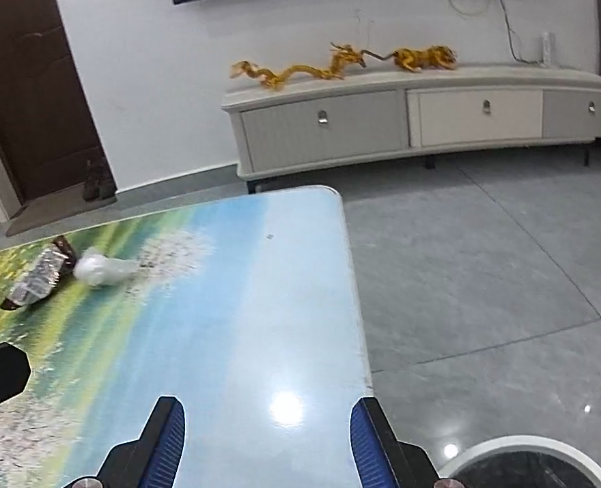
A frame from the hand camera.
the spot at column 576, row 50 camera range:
1.586 meters
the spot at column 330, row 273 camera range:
0.357 meters
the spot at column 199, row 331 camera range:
0.319 meters
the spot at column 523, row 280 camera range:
1.006 meters
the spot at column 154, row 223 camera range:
0.505 meters
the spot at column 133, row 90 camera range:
1.583 meters
